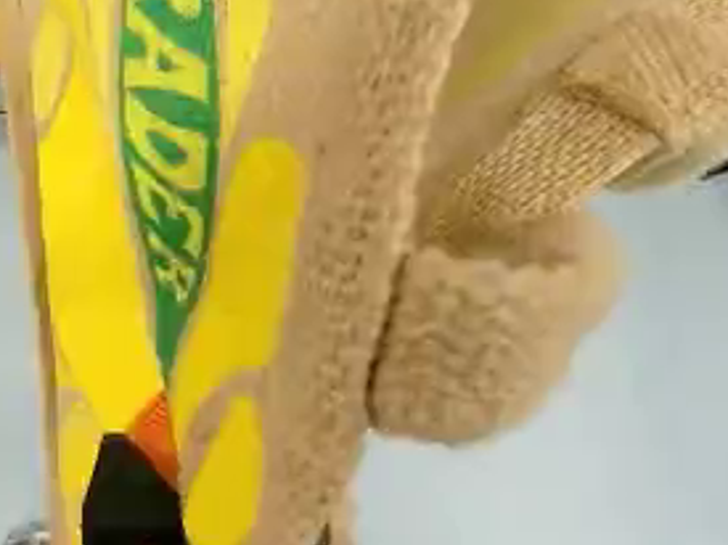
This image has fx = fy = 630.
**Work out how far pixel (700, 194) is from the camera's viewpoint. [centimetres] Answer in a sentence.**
Pixel (700, 194) appears at a camera distance of 164.7 cm.

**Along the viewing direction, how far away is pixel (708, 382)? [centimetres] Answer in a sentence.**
Pixel (708, 382) lies at roughly 164.1 cm from the camera.

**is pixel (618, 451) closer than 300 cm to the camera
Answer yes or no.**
yes

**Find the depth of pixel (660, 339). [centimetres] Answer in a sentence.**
Pixel (660, 339) is at a depth of 160.3 cm.

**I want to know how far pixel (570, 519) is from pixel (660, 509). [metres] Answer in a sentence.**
The segment joining pixel (570, 519) and pixel (660, 509) has a length of 0.217 m.

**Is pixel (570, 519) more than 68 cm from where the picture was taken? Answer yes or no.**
yes

